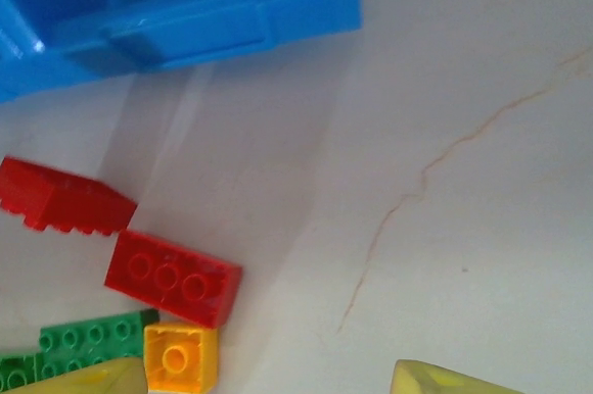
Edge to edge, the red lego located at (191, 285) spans 3.3 cm.
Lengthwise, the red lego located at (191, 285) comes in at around 6.6 cm.
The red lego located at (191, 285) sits 19.9 cm from the camera.
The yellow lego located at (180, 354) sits 20.1 cm from the camera.
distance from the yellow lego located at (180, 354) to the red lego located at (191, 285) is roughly 3.6 cm
